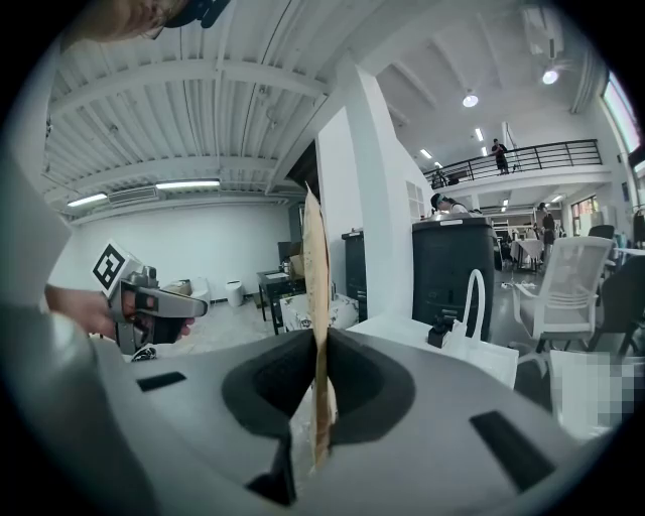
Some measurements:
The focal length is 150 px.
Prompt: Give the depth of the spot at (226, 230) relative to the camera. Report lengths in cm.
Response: approximately 336 cm

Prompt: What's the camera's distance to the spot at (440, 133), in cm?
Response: approximately 351 cm

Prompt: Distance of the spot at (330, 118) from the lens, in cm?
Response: approximately 135 cm

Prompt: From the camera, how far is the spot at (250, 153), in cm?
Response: approximately 219 cm

